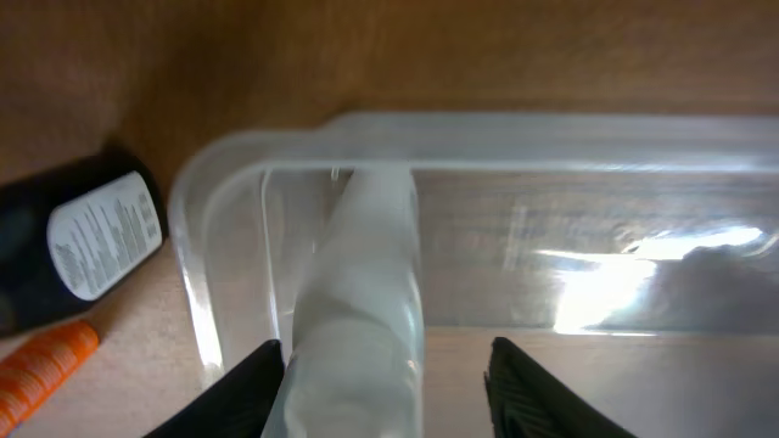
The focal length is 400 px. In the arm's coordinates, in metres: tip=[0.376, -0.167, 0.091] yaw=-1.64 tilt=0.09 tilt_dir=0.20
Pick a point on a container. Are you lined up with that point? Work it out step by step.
Container: pixel (599, 217)
Where the gripper would land: (393, 216)
Gap right in the image ≈ 0.096 m
Gap up in the image ≈ 0.002 m
Image right, in the arm's axes = (cos(yaw), sin(yaw)) = (cos(-1.64), sin(-1.64)) = (-0.069, -0.998)
Image up, in the arm's axes = (-sin(yaw), cos(yaw)) = (0.998, -0.069)
Move = gap right · image right + gap up · image up = 0.096 · (-0.069, -0.998) + 0.002 · (0.998, -0.069) = (-0.005, -0.096) m
Target = tip + move = (0.376, -0.167) + (-0.005, -0.096) = (0.371, -0.263) m
Length of the move = √((-0.005)² + (-0.096)²) = 0.096 m
Lined up (within 0.02 m)? 0.096 ≥ 0.02, so no
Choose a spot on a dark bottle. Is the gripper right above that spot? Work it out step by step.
Dark bottle: pixel (82, 212)
Where the gripper would land: (393, 216)
Gap right in the image ≈ -0.108 m
Gap up in the image ≈ 0.019 m
Image right, in the arm's axes = (cos(yaw), sin(yaw)) = (cos(-1.64), sin(-1.64)) = (-0.069, -0.998)
Image up, in the arm's axes = (-sin(yaw), cos(yaw)) = (0.998, -0.069)
Move = gap right · image right + gap up · image up = -0.108 · (-0.069, -0.998) + 0.019 · (0.998, -0.069) = (0.026, 0.106) m
Target = tip + move = (0.376, -0.167) + (0.026, 0.106) = (0.402, -0.061) m
Length of the move = √(0.026² + 0.106²) = 0.109 m
Lined up (within 0.02 m)? 0.109 ≥ 0.02, so no
